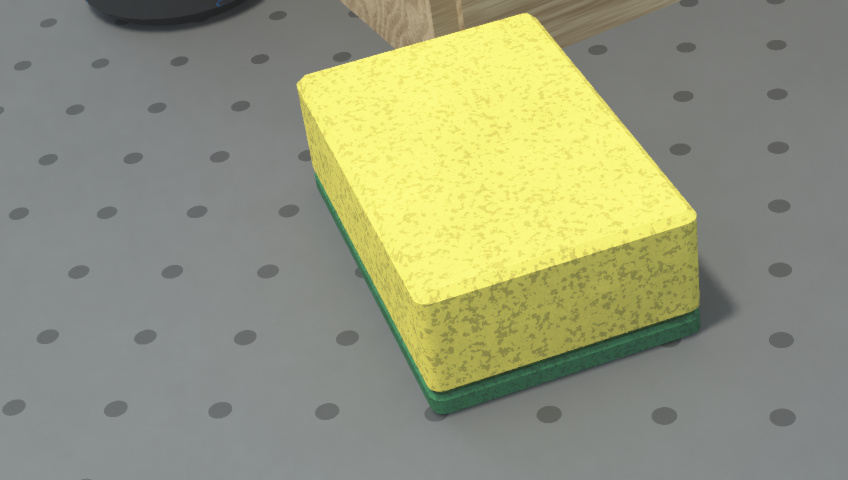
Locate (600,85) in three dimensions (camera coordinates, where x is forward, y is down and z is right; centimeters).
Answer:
(49.9, -4.4, 5.0)

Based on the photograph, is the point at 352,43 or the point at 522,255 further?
the point at 352,43

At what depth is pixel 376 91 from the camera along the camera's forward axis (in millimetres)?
444

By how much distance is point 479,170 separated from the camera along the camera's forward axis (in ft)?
1.349

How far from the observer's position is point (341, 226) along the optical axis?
0.452 metres

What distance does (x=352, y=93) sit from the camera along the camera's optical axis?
445 millimetres

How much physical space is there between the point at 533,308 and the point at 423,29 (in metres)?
0.139

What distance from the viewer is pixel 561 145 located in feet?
1.362

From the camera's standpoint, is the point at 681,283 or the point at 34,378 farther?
the point at 34,378

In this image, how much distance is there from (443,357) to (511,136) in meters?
0.063

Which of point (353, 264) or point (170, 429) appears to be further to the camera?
point (353, 264)

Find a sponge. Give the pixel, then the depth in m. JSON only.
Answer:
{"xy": [499, 211], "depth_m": 0.397}

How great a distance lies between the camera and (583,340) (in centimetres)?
39.8

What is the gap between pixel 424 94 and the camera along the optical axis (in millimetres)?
440

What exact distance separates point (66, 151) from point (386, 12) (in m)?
0.103

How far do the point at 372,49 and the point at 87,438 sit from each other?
173mm

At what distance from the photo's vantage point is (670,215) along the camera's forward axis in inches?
15.29

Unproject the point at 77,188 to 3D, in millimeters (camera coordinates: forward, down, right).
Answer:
(490, -14, -97)
